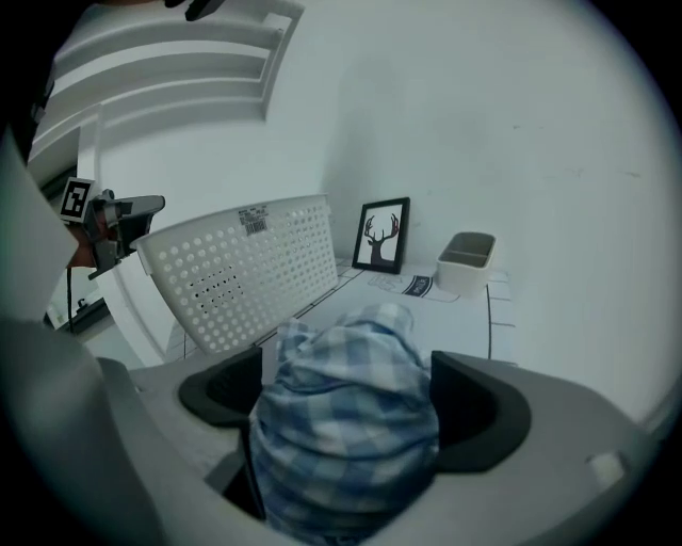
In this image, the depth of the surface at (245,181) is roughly 25.3 in.
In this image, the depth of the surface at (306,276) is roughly 12.7 in.
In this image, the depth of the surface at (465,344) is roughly 6.5 in.
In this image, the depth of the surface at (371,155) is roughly 16.2 in.
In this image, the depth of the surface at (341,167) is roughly 19.7 in.
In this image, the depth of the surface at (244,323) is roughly 9.3 in.
